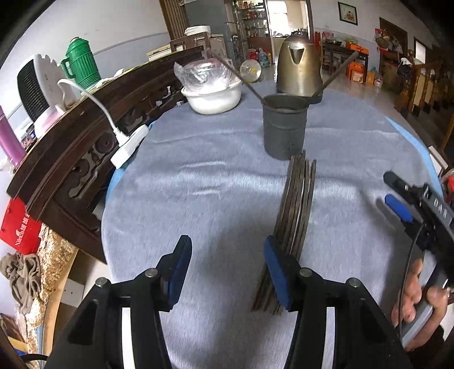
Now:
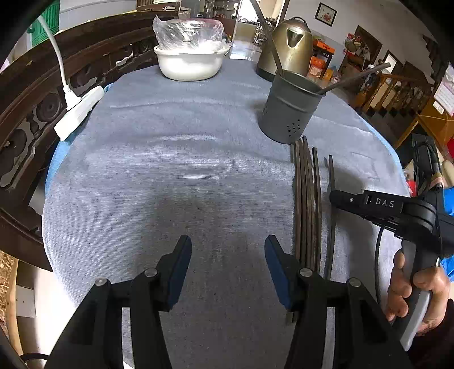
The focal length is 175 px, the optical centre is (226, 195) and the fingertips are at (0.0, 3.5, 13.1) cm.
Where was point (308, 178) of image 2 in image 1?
[296, 188]
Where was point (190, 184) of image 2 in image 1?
[200, 198]
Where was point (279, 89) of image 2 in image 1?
[266, 114]
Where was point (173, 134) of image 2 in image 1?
[195, 162]
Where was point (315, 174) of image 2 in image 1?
[310, 183]
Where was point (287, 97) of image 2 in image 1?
[273, 120]
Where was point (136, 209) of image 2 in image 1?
[164, 215]
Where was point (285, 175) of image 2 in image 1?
[276, 187]
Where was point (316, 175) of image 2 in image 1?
[310, 184]
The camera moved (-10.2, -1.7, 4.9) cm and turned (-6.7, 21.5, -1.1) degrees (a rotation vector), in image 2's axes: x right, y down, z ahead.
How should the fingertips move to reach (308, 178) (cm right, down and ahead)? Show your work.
Match in image 1: (296, 188)
Lens distortion: small
Corrected for the turn = (296, 188) rotated by (6.7, -21.5, 1.1) degrees = (228, 169)
Disparity in x = 228 - 308 = -80 px
Pixels from centre = 228 - 226 = 2 px
Depth = (focal length * move right - pixels from centre * move ahead) / disparity = (175 * (-10.2) - 2 * 4.9) / (-80) = (-1785 - 9.8) / (-80) = -1794.8 / (-80) = 22.4 cm
Right of the camera: about 11.4 cm
Down from the camera: about -2.3 cm
Offset = (right, down, depth) - fingertips = (11.4, -2.3, 22.4) - (0.0, 3.5, 13.1) = (11.4, -5.8, 9.3) cm
If I closed now, would that point be between the fingertips? no
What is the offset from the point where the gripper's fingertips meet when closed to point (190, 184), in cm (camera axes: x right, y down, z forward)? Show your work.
Match in image 1: (200, 198)
Lens distortion: small
Corrected for the turn = (200, 198) rotated by (6.7, -21.5, 1.1) degrees = (125, 175)
Disparity in x = 125 - 190 = -65 px
Pixels from centre = 125 - 226 = -101 px
Depth = (focal length * move right - pixels from centre * move ahead) / disparity = (175 * (-10.2) - (-101) * 4.9) / (-65) = (-1785 - (-494.9)) / (-65) = -1290.1 / (-65) = 19.8 cm
Right of the camera = (x - centre x) * depth / focal length = (190 - 226) * 19.8 / 175 = -4.1 cm
Down from the camera = (y - centre y) * depth / focal length = (184 - 195) * 19.8 / 175 = -1.2 cm
Offset = (right, down, depth) - fingertips = (-4.1, -1.2, 19.8) - (0.0, 3.5, 13.1) = (-4.1, -4.7, 6.7) cm
If I closed now, would that point be between the fingertips? no
